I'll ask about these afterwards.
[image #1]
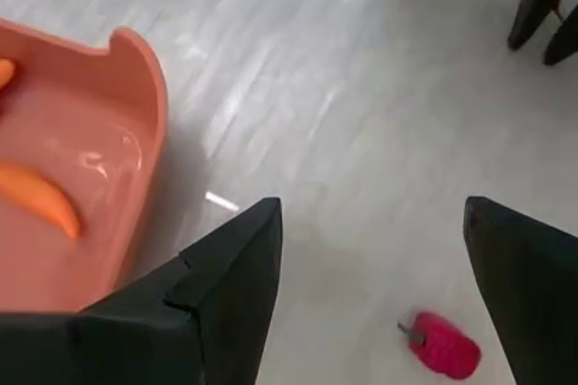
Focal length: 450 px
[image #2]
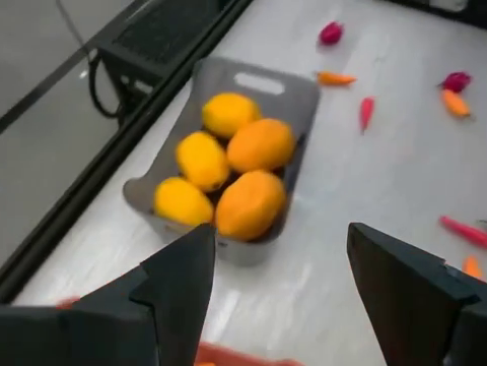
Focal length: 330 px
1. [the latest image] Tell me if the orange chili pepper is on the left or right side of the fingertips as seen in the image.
Right
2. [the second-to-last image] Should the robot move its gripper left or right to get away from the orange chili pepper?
Right
